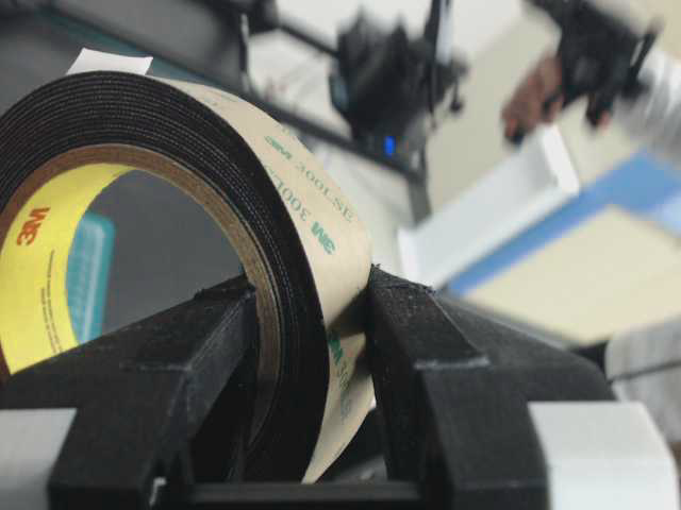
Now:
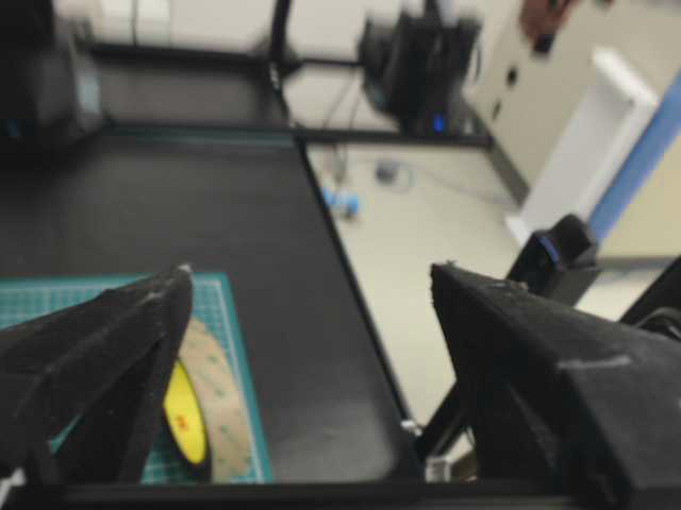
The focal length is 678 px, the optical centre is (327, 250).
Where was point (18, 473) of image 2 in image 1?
on the gripper
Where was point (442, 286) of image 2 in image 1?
on the gripper
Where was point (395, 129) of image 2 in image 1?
[344, 133]
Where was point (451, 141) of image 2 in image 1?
[395, 169]
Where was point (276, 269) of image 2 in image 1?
[171, 244]
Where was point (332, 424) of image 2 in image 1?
hidden
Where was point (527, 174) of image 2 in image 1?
[434, 201]
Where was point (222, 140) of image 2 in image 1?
[164, 75]
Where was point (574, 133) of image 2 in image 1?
[493, 184]
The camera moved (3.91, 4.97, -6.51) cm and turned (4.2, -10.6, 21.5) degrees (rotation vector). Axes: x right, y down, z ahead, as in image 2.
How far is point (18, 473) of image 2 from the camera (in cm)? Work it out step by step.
In image 1: it moves with the camera, so can't triangulate
Depth ≈ 8.6 cm
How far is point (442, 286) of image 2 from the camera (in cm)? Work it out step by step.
In image 1: it moves with the camera, so can't triangulate
Depth ≈ 15.5 cm
